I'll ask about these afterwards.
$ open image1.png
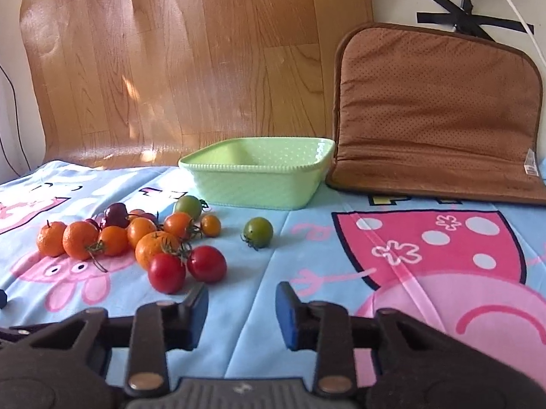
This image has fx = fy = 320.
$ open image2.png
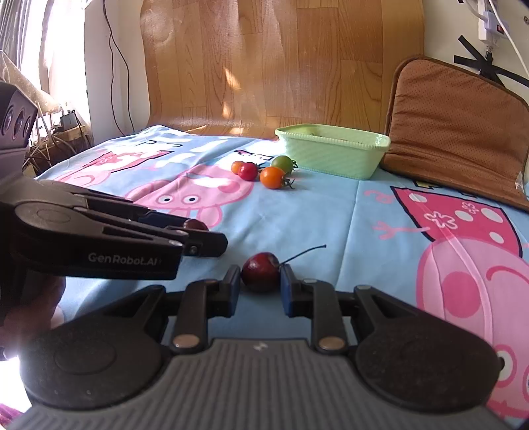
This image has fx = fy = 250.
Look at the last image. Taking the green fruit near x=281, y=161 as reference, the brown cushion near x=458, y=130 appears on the right side in the photo.
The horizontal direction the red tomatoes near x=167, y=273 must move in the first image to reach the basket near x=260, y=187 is right.
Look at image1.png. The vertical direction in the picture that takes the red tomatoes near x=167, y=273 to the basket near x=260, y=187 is up.
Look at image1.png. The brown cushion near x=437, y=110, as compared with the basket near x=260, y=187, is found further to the right in the image.
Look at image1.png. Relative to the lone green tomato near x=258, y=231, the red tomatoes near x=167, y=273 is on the left in the image.
